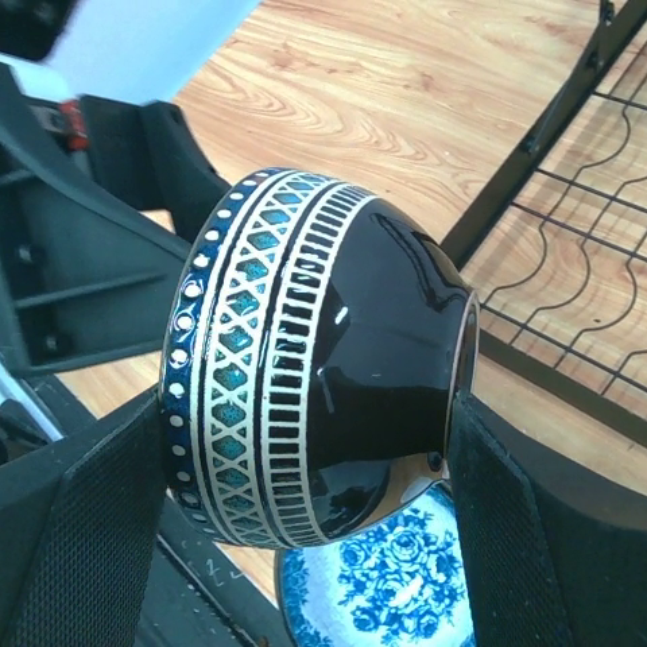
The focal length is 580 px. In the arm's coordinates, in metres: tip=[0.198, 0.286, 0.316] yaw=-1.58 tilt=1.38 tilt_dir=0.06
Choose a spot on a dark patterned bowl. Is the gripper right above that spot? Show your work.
Dark patterned bowl: pixel (321, 337)
Going straight down, the gripper lands at: (311, 396)
Gap right in the picture ≈ 0.014 m
Gap up in the picture ≈ -0.001 m
Picture right, in the arm's axes = (cos(yaw), sin(yaw)) = (cos(-1.58), sin(-1.58)) = (-0.009, -1.000)
Picture up, in the arm's axes = (-sin(yaw), cos(yaw)) = (1.000, -0.009)
Move = gap right × picture right + gap up × picture up = 0.014 × (-0.009, -1.000) + (-0.001) × (1.000, -0.009) = (-0.001, -0.014) m
Target = tip + move = (0.198, 0.286) + (-0.001, -0.014) = (0.197, 0.272) m
Distance to move = √((-0.001)² + (-0.014)²) = 0.014 m
Lined up (within 0.02 m)? 0.014 < 0.02, so yes
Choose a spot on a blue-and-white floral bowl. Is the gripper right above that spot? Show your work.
Blue-and-white floral bowl: pixel (374, 587)
Going straight down, the gripper lands at: (311, 396)
Gap right in the picture ≈ -0.051 m (measured parallel to the ground, though from here the point appears right of the landing spot)
Gap up in the picture ≈ -0.027 m
Picture right, in the arm's axes = (cos(yaw), sin(yaw)) = (cos(-1.58), sin(-1.58)) = (-0.009, -1.000)
Picture up, in the arm's axes = (-sin(yaw), cos(yaw)) = (1.000, -0.009)
Move = gap right × picture right + gap up × picture up = -0.051 × (-0.009, -1.000) + (-0.027) × (1.000, -0.009) = (-0.027, 0.051) m
Target = tip + move = (0.198, 0.286) + (-0.027, 0.051) = (0.171, 0.337) m
Distance to move = √((-0.027)² + 0.051²) = 0.058 m
Lined up (within 0.02 m)? 0.058 ≥ 0.02, so no
